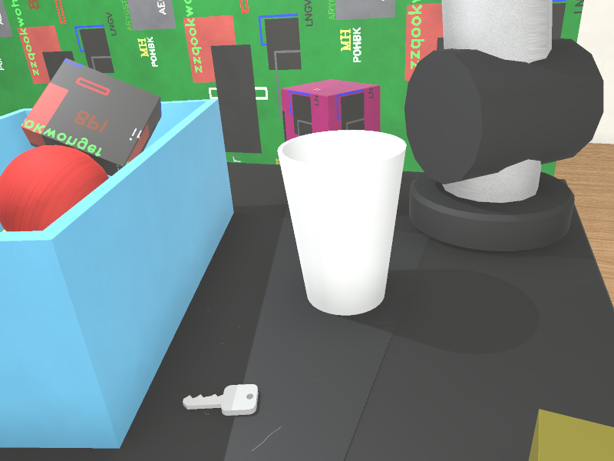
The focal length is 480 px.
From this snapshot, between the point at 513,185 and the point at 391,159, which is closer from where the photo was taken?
the point at 391,159

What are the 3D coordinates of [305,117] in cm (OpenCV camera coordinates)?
(-0.1, -10.8, 46.2)

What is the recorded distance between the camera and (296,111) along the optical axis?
47.1 centimetres

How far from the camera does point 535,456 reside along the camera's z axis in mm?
178

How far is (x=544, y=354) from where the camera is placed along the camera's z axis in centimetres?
29.1

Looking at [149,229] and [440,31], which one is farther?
[440,31]

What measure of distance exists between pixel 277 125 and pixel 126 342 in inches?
23.71

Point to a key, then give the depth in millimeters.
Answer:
[228, 401], 266 millimeters

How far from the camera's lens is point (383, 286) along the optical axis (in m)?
0.342

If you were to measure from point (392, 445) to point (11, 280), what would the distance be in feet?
0.631

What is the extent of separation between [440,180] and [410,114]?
0.071 meters

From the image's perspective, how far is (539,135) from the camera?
37.6cm

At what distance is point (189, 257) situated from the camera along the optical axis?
1.201 ft

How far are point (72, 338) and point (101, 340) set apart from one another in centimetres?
1.7

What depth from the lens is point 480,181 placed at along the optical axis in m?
0.407

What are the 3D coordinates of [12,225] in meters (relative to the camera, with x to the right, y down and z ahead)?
(-0.204, -0.003, 0.332)

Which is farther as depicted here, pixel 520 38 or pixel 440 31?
pixel 440 31

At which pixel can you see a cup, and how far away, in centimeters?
(343,213), 29.3 centimeters

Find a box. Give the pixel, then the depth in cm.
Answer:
[94, 116], 38.3 cm

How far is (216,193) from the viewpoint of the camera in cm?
44.6
